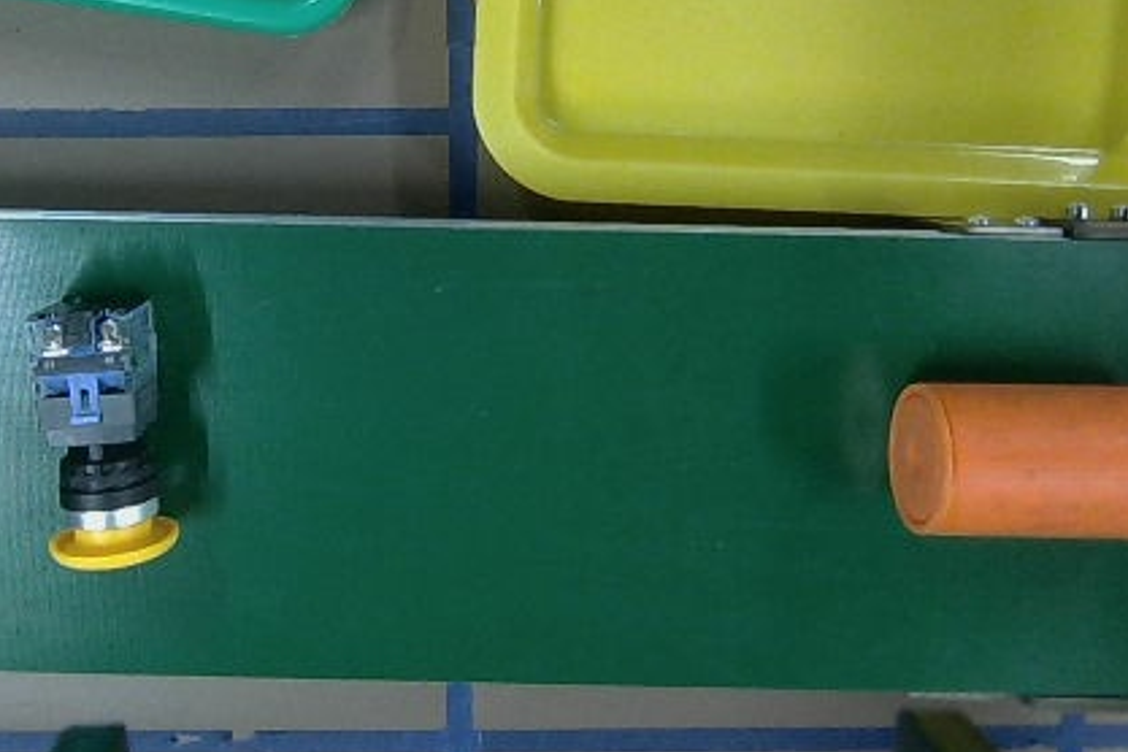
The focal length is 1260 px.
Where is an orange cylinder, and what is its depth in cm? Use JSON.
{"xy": [991, 461], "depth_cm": 36.5}
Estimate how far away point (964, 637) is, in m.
0.404
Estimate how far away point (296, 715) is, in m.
0.481
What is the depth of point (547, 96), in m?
0.447
